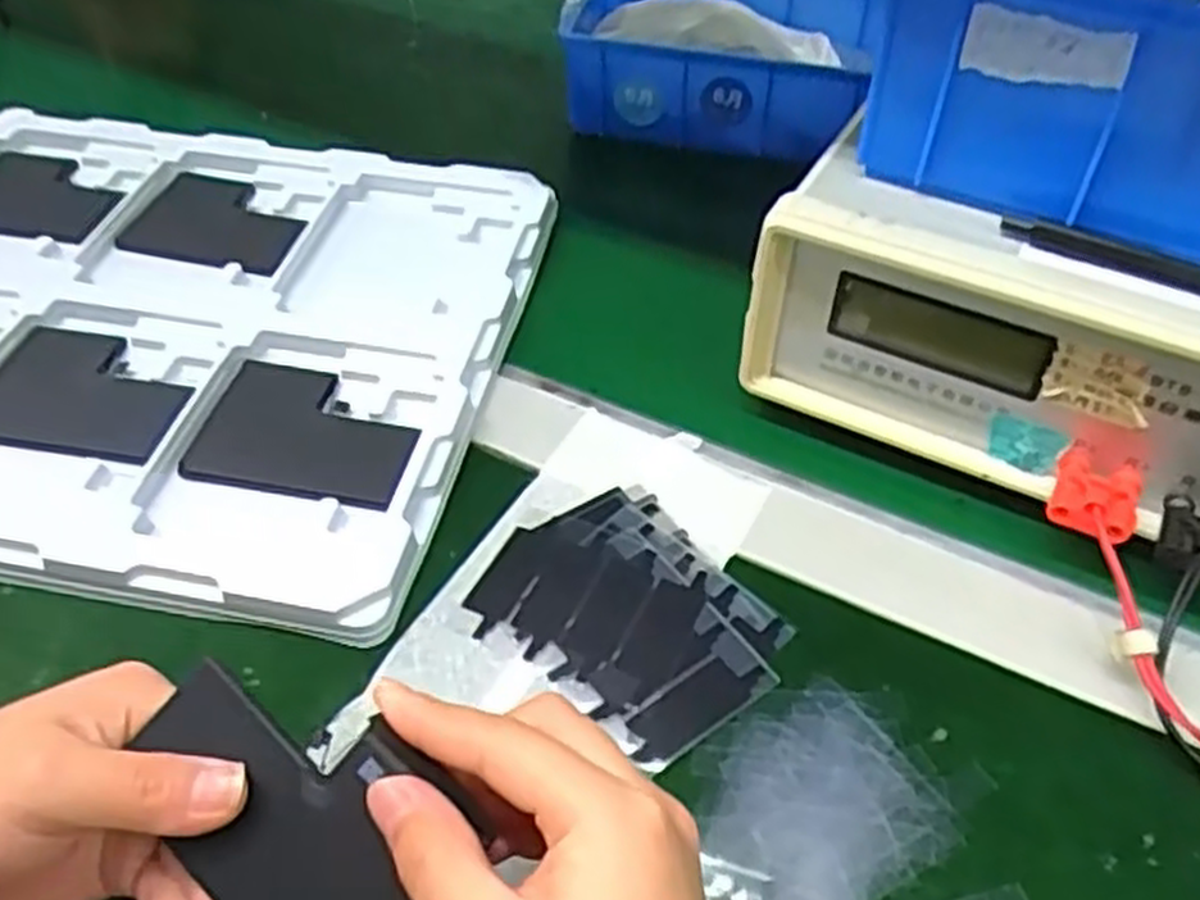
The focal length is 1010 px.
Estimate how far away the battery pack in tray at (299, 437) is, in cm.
42.4
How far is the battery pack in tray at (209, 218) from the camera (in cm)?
51.7
